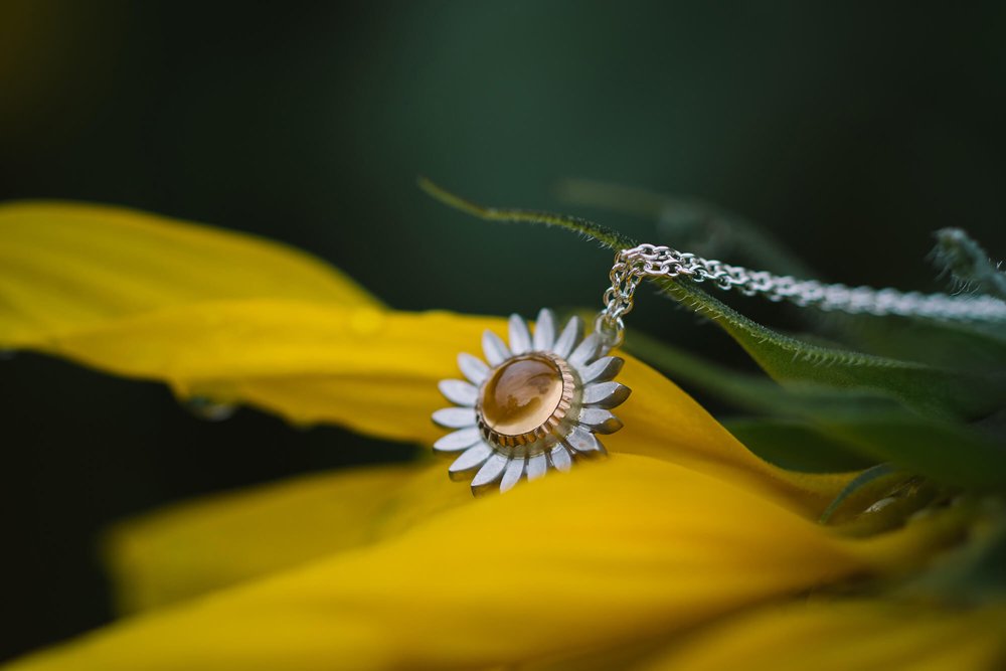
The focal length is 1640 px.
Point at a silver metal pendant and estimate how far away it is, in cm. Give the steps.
Position in the image: (529, 404)
Edge pixels: (449, 469), (608, 350)
Size in pixels = √((608 - 449)² + (469 - 350)²) = 199 px
Physical size ≈ 1.4 cm
Depth = focal length × physical size / size in pixels = 1640 × 1.4 / 199 = 11.5 cm
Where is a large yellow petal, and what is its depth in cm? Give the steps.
Position in the image: (387, 379)
Edge pixels: (43, 343), (846, 476)
Size in pixels = √((846 - 43)² + (476 - 343)²) = 814 px
Physical size ≈ 5.9 cm
Depth = focal length × physical size / size in pixels = 1640 × 5.9 / 814 = 11.9 cm
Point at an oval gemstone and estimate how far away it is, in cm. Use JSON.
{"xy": [521, 395], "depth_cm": 11.6}
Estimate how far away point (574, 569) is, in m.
0.094
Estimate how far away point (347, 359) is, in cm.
11.8
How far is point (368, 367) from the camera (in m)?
0.116
